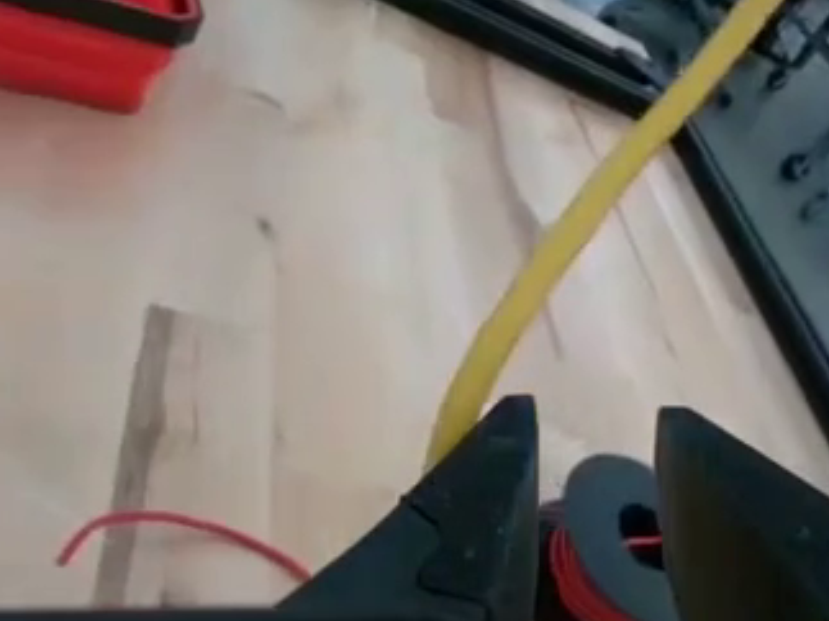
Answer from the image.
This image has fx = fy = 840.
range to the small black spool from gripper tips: 18 cm
